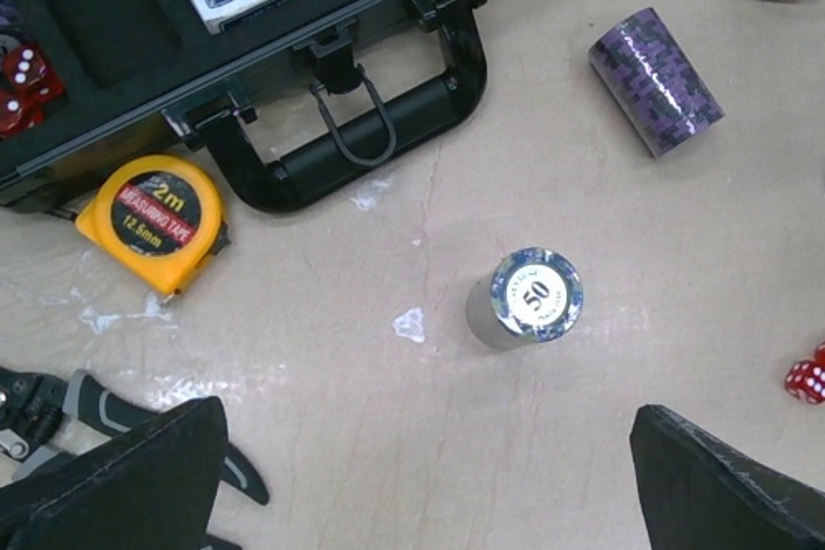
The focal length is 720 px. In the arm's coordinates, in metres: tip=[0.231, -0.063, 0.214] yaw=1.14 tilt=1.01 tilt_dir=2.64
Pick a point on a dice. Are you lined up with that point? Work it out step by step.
Dice: pixel (7, 115)
Going straight down, the gripper lands at: (392, 414)
Error right in the image: about -0.167 m
Error up in the image: about 0.121 m
Image right, in the arm's axes = (cos(yaw), sin(yaw)) = (cos(1.14), sin(1.14)) = (0.418, 0.909)
Image up, in the arm's axes = (-sin(yaw), cos(yaw)) = (-0.909, 0.418)
Move = error right * image right + error up * image up = -0.167 * (0.418, 0.909) + 0.121 * (-0.909, 0.418) = (-0.180, -0.101) m
Target = tip + move = (0.231, -0.063) + (-0.180, -0.101) = (0.051, -0.164) m
Length of the move = sqrt((-0.180)^2 + (-0.101)^2) = 0.206 m
Lined up (within 0.02 m)? 0.206 >= 0.02, so no
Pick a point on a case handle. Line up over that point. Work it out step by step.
Case handle: pixel (280, 186)
Going straight down, the gripper lands at: (392, 414)
Error right in the image: about -0.057 m
Error up in the image: about 0.104 m
Image right, in the arm's axes = (cos(yaw), sin(yaw)) = (cos(1.14), sin(1.14)) = (0.418, 0.909)
Image up, in the arm's axes = (-sin(yaw), cos(yaw)) = (-0.909, 0.418)
Move = error right * image right + error up * image up = -0.057 * (0.418, 0.909) + 0.104 * (-0.909, 0.418) = (-0.118, -0.008) m
Target = tip + move = (0.231, -0.063) + (-0.118, -0.008) = (0.113, -0.071) m
Length of the move = sqrt((-0.118)^2 + (-0.008)^2) = 0.118 m
Lined up already (within 0.02 m)? 0.118 >= 0.02, so no
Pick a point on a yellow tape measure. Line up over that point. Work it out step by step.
Yellow tape measure: pixel (153, 217)
Going straight down, the gripper lands at: (392, 414)
Error right in the image: about -0.113 m
Error up in the image: about 0.087 m
Image right, in the arm's axes = (cos(yaw), sin(yaw)) = (cos(1.14), sin(1.14)) = (0.418, 0.909)
Image up, in the arm's axes = (-sin(yaw), cos(yaw)) = (-0.909, 0.418)
Move = error right * image right + error up * image up = -0.113 * (0.418, 0.909) + 0.087 * (-0.909, 0.418) = (-0.126, -0.066) m
Target = tip + move = (0.231, -0.063) + (-0.126, -0.066) = (0.105, -0.129) m
Length of the move = sqrt((-0.126)^2 + (-0.066)^2) = 0.142 m
Lined up already (within 0.02 m)? 0.142 >= 0.02, so no
